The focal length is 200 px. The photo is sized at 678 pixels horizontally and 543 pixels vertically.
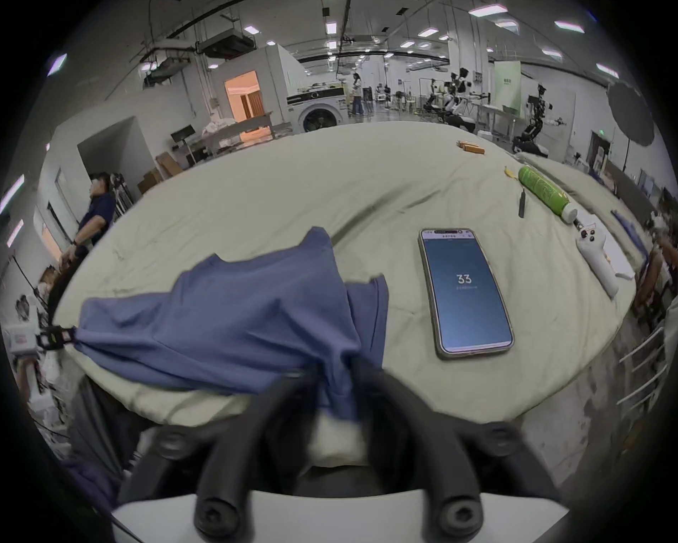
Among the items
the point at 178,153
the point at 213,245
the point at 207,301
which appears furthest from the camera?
the point at 178,153

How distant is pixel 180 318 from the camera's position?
0.127 meters

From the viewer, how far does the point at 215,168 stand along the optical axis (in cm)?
69.3

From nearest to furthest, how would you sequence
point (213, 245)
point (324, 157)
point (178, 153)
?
1. point (213, 245)
2. point (324, 157)
3. point (178, 153)

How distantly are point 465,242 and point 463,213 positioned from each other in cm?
8.0

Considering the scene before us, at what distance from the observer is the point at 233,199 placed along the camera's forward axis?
39.8 cm

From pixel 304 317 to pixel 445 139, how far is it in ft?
2.556

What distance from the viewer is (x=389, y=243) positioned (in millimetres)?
233

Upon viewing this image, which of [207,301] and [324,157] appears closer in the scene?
[207,301]

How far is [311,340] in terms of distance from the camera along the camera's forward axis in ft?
0.368

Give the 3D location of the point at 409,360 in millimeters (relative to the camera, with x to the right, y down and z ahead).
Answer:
(56, 71, 145)

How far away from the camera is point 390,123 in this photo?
2.666ft

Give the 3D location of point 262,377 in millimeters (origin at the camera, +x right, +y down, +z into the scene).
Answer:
(-47, 66, 109)

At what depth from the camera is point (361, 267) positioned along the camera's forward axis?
21.5 cm

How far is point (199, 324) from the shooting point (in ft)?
0.404

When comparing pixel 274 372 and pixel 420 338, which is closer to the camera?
pixel 274 372

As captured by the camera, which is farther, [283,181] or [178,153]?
[178,153]

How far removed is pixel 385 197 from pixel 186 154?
6.757 metres

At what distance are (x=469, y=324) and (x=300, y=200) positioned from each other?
31.1 centimetres

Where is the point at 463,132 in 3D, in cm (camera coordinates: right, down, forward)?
(59.3, -66.4, 69.8)

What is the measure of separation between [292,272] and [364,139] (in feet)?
2.123

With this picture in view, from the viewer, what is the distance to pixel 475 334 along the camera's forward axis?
0.459 ft

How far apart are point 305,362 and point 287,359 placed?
1.1 centimetres
